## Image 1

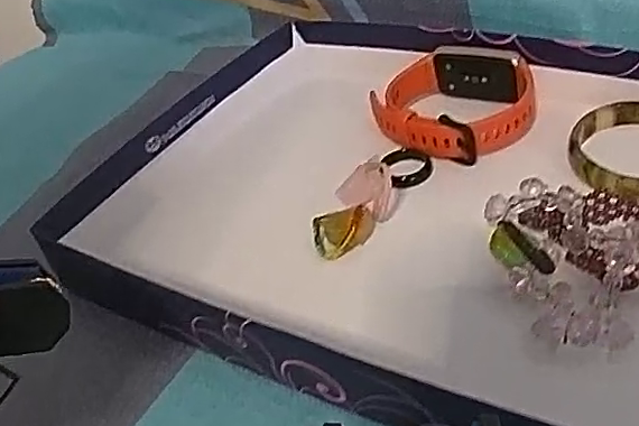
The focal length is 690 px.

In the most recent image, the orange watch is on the right.
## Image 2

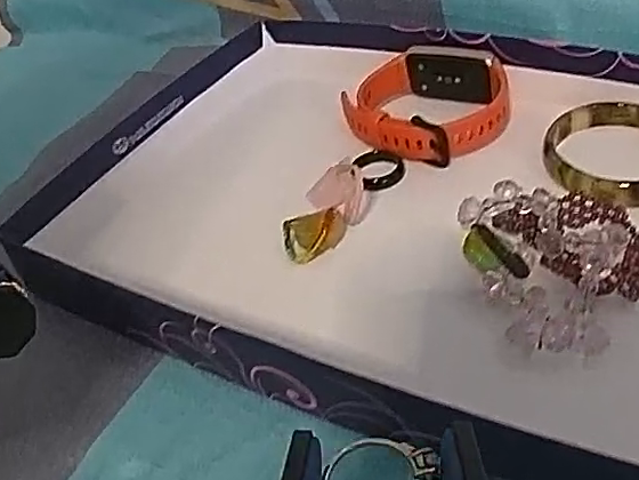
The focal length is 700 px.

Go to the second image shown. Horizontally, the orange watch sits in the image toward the right.
